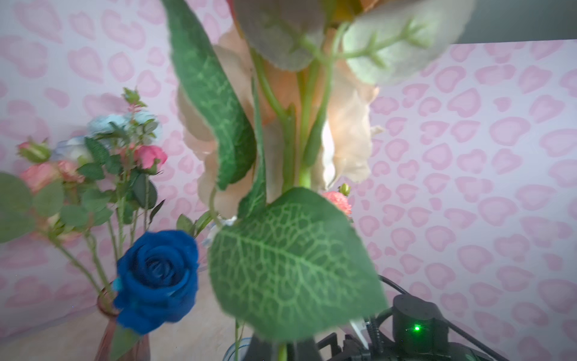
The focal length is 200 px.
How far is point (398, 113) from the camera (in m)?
0.679
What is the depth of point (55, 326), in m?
0.489
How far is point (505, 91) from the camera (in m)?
0.529
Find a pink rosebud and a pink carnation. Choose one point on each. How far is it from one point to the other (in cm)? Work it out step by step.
Pink rosebud: pixel (43, 173), depth ≈ 29.6 cm
Pink carnation: pixel (147, 153), depth ≈ 42.1 cm
Offset across the image ≈ 8.3 cm
Depth offset = 42.1 - 29.6 = 12.5 cm
Total distance = sqrt(offset across the image^2 + depth offset^2) = sqrt(8.3^2 + 12.5^2) = 15.0 cm
